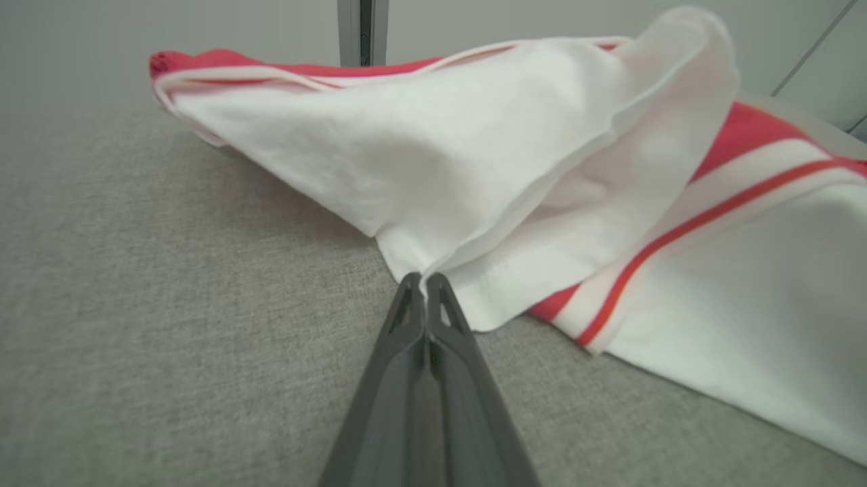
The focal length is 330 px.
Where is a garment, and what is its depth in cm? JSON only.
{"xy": [516, 156], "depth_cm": 9.8}
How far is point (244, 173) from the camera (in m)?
0.135
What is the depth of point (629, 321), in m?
0.105
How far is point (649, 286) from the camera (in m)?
0.109
